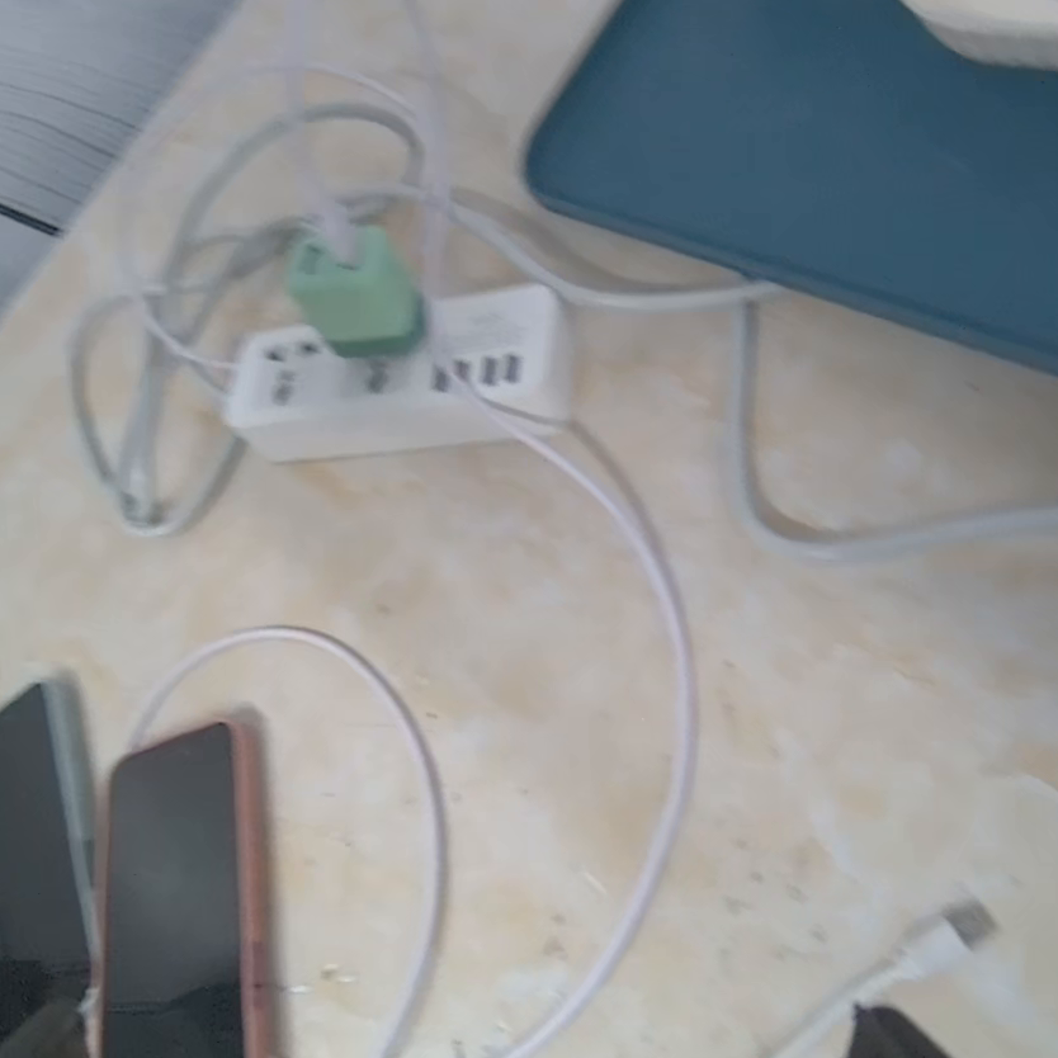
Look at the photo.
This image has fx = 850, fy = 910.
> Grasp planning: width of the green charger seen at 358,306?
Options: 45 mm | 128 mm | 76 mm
45 mm
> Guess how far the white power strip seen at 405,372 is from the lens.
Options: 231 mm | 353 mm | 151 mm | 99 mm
353 mm
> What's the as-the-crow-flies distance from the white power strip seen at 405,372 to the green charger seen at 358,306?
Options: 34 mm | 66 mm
34 mm
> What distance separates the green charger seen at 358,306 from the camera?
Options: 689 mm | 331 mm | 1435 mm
331 mm
